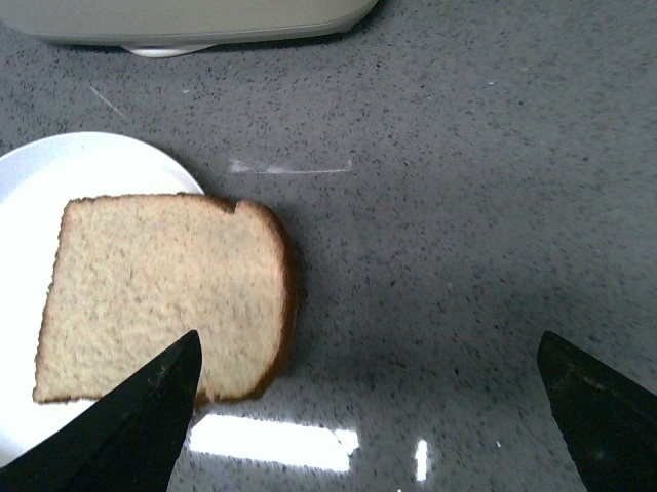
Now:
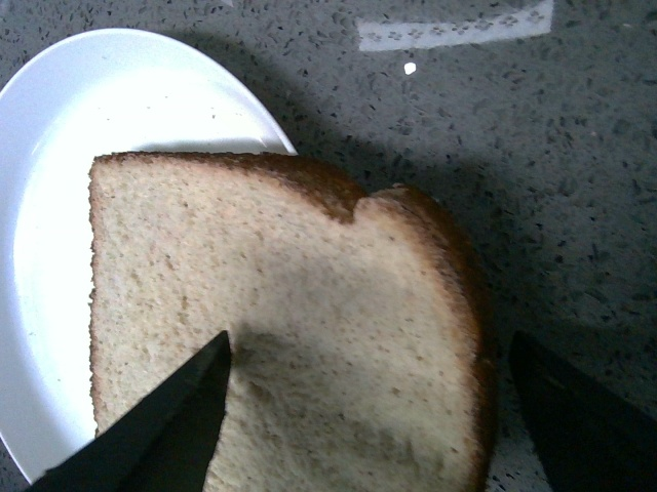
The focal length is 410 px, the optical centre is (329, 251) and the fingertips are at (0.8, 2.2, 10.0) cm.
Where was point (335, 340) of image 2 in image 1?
[224, 268]
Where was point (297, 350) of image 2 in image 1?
[204, 278]
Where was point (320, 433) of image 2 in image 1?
[216, 316]
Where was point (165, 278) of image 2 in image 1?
[118, 263]
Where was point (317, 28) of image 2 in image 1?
[215, 144]
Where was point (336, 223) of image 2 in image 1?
[226, 214]
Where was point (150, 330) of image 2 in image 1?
[100, 298]
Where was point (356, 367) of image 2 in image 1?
[234, 278]
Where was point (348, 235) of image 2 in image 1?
[231, 219]
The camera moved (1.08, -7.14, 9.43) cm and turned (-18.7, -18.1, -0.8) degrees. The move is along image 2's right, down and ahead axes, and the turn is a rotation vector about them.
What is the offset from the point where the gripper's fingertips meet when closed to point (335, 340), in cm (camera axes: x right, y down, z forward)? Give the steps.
In image 1: (224, 268)
Lens distortion: small
Corrected for the turn = (224, 268) rotated by (18.7, 18.1, 0.8) degrees = (356, 131)
Disparity in y = 131 - 340 = -209 px
Pixels from centre = 131 - 251 = -120 px
Depth = (focal length · move down - pixels from centre · move ahead) / disparity = (410 · (-7.14) - (-120) · 9.43) / (-209) = (-2927.4 - (-1131.6)) / (-209) = -1795.8 / (-209) = 8.6 cm
Right of the camera = (x - centre x) · depth / focal length = (335 - 329) · 8.6 / 410 = 0.1 cm
Down from the camera = (y - centre y) · depth / focal length = (340 - 251) · 8.6 / 410 = 1.9 cm
From the fingertips = (right, down, depth) - fingertips = (0.1, 1.9, 8.6) - (0.8, 2.2, 10.0) = (-0.7, -0.3, -1.4) cm
Would closing now pinch that exact spot? maybe
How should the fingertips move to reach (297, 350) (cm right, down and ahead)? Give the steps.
In image 1: (204, 278)
Lens distortion: small
Corrected for the turn = (204, 278) rotated by (18.7, 18.1, 0.8) degrees = (337, 141)
Disparity in y = 141 - 350 = -209 px
Pixels from centre = 141 - 251 = -110 px
Depth = (focal length · move down - pixels from centre · move ahead) / disparity = (410 · (-7.14) - (-110) · 9.43) / (-209) = (-2927.4 - (-1037.3)) / (-209) = -1890.1 / (-209) = 9.0 cm
Right of the camera = (x - centre x) · depth / focal length = (297 - 329) · 9.0 / 410 = -0.7 cm
Down from the camera = (y - centre y) · depth / focal length = (350 - 251) · 9.0 / 410 = 2.2 cm
From the fingertips = (right, down, depth) - fingertips = (-0.7, 2.2, 9.0) - (0.8, 2.2, 10.0) = (-1.5, 0.0, -1.0) cm
Would closing now pinch that exact spot? yes
